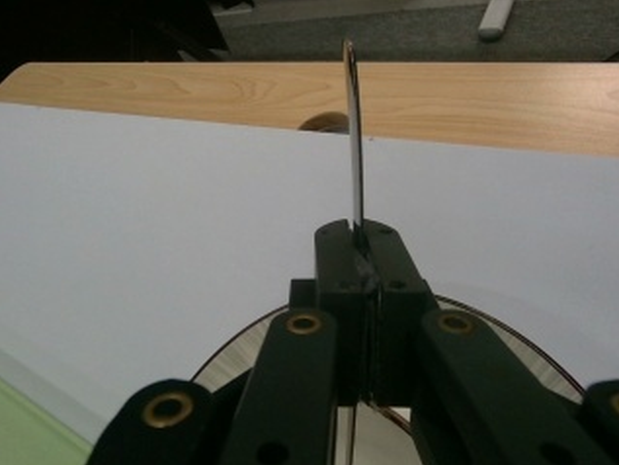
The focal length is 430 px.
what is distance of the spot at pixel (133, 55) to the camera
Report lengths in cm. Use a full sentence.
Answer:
From the viewpoint of this photo, the spot at pixel (133, 55) is 143 cm away.
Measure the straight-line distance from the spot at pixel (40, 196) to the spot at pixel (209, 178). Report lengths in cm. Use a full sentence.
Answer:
The straight-line distance between the spot at pixel (40, 196) and the spot at pixel (209, 178) is 18 cm.
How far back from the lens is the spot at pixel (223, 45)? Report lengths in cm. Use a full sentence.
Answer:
From where the picture was taken, the spot at pixel (223, 45) is about 139 cm away.
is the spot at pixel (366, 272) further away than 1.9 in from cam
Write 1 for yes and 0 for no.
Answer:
1
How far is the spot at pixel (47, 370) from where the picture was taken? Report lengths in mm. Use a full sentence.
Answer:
In camera coordinates, the spot at pixel (47, 370) has a depth of 264 mm.
